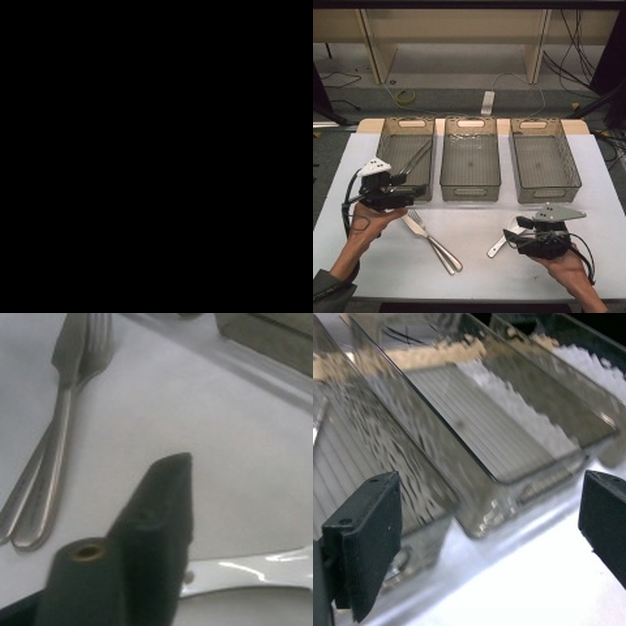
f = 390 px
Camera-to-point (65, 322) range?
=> 31.1 centimeters
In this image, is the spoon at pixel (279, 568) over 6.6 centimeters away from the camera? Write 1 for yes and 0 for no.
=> 1
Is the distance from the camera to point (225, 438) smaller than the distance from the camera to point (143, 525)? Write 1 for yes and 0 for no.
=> 0
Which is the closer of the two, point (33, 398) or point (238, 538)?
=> Point (238, 538)
